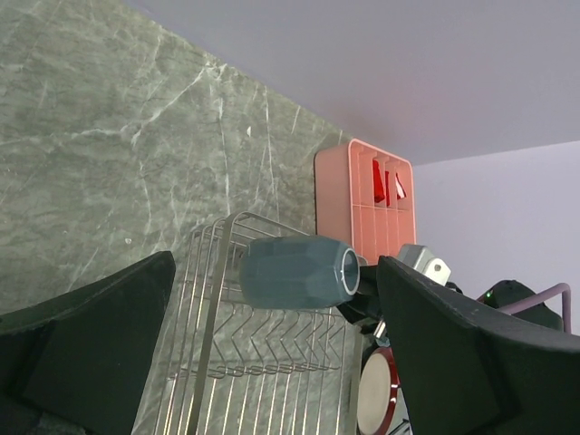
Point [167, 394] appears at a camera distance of 42 centimetres.
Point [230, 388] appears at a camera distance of 49 centimetres.
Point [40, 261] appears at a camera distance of 33 centimetres.
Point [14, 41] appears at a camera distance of 32 centimetres.
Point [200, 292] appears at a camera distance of 47 centimetres.
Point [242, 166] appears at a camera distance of 54 centimetres.
